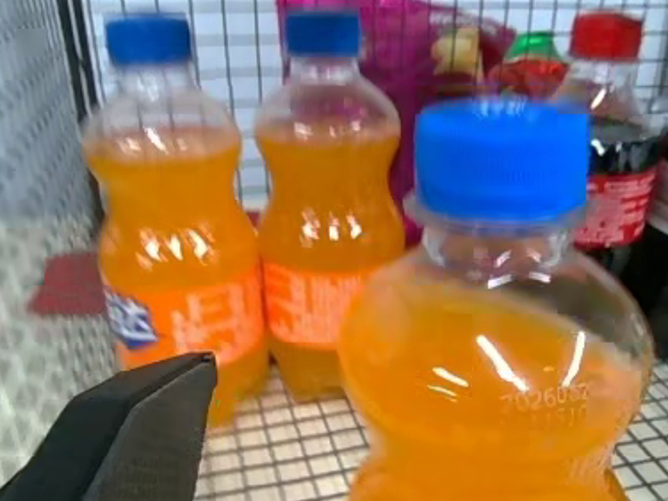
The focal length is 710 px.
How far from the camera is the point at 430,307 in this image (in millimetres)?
112

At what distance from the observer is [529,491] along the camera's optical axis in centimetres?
11.0

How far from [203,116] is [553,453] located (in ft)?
0.64

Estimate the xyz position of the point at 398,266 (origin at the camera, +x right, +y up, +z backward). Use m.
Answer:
(0.011, -0.003, -0.125)

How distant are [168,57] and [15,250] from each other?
0.914 ft

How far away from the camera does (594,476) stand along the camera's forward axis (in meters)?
0.11

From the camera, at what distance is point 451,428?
0.11 meters

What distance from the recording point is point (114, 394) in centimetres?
7.8

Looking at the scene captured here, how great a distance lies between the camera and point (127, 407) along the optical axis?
0.07 metres

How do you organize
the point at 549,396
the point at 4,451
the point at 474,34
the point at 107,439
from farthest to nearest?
the point at 474,34, the point at 4,451, the point at 549,396, the point at 107,439

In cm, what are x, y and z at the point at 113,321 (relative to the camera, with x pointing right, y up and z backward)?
(-8.6, -2.8, -28.0)

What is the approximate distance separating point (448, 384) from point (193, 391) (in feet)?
0.13

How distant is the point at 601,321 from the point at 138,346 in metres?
0.21

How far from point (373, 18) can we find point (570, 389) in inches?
12.97

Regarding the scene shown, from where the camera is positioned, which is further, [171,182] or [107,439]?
[171,182]

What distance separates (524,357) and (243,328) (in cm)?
18.9

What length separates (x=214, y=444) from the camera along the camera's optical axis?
283mm

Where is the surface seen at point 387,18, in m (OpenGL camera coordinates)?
(0.029, 0.125, -0.393)

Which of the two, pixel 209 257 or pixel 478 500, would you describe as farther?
pixel 209 257

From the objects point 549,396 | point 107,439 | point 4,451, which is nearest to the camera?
point 107,439

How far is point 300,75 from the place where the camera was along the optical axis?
26.7 cm

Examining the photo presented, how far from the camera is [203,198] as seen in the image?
0.860ft

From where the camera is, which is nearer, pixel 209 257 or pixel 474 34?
pixel 209 257
